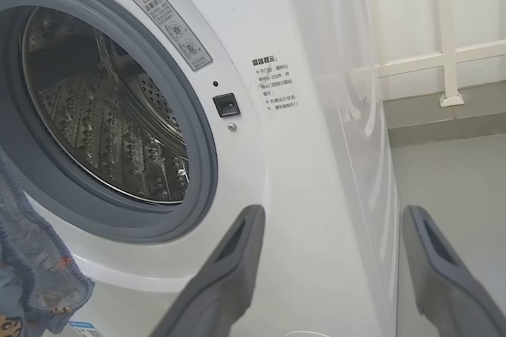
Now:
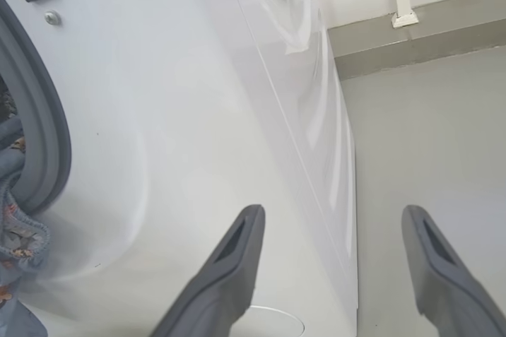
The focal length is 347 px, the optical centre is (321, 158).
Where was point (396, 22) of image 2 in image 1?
[443, 102]
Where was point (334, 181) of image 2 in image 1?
[384, 240]
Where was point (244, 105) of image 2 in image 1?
[339, 188]
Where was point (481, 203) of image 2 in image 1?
out of view
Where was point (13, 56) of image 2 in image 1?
[199, 143]
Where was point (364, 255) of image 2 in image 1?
[403, 307]
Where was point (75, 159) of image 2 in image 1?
[214, 207]
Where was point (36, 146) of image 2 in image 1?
[192, 196]
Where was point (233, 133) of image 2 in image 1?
[328, 204]
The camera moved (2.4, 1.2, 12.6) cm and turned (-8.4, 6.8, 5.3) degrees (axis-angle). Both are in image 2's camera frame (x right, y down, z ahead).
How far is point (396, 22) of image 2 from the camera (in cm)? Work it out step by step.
Match in image 1: (443, 102)
Lens distortion: small
Without the rotation = (443, 102) rotated by (8.4, -6.8, -5.3) degrees = (394, 42)
Parallax in y = 42 - 22 = 20 px
Pixels from centre = 42 - 158 = -116 px
Depth = (focal length · move down - pixels from centre · move ahead) / parallax = (347 · 1.2 - (-116) · 12.6) / 20 = (416.4 - (-1461.6)) / 20 = 1878 / 20 = 93.9 cm
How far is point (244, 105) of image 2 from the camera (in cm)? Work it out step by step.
Match in image 1: (339, 188)
Lens distortion: small
Without the rotation = (339, 188) rotated by (8.4, -6.8, -5.3) degrees = (298, 137)
Parallax in x = 298 - 244 = 54 px
Pixels from centre = 298 - 321 = -23 px
Depth = (focal length · move right - pixels from centre · move ahead) / parallax = (347 · 2.4 - (-23) · 12.6) / 54 = (832.8 - (-289.8)) / 54 = 1122.6 / 54 = 20.8 cm
